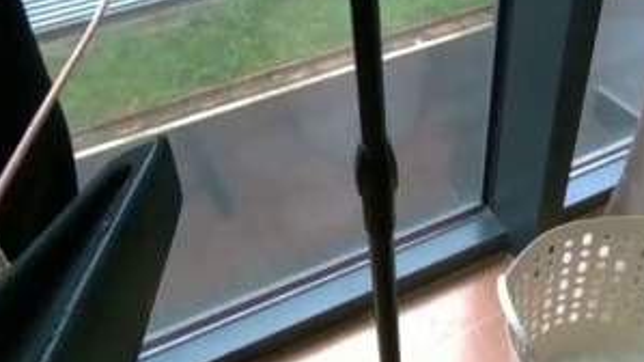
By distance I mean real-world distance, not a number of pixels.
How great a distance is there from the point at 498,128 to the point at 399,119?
25.4 centimetres

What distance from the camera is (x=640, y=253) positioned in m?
1.21

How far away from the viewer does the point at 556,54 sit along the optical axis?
1.21 m

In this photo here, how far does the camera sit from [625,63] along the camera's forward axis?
141.5 centimetres

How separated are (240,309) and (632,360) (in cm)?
80.0

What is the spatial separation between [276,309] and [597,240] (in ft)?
2.21

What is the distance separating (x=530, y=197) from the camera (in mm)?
1461

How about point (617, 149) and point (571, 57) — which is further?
point (617, 149)

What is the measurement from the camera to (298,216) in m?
1.45

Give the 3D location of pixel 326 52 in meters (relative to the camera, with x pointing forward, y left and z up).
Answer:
(1.219, -0.009, 0.221)

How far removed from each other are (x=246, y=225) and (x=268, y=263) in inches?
4.95

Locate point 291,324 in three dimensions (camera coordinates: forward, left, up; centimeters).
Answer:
(146.9, 6.0, -29.5)

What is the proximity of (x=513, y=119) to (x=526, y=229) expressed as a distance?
0.24m

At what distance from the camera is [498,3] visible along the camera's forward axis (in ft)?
4.26

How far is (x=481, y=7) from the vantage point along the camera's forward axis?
1.28 m

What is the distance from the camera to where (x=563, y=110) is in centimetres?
127.3

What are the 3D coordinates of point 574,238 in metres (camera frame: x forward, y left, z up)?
(1.204, -0.442, -0.100)

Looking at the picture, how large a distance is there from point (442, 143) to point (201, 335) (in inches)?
25.12

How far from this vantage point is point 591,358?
1322mm
